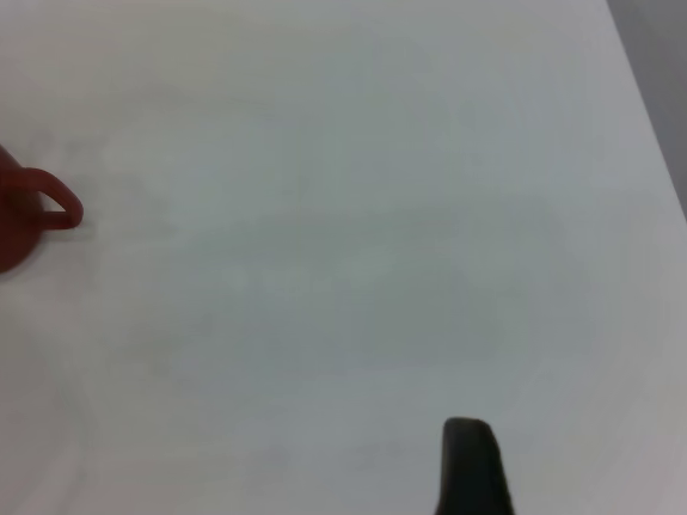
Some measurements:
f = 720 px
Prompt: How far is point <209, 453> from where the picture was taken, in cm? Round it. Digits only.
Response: 47

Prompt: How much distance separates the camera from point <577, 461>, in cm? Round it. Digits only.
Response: 47

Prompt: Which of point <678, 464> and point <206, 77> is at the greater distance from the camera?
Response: point <206, 77>

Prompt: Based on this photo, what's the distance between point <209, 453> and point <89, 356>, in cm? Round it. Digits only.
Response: 11

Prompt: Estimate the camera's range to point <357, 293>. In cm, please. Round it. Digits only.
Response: 53

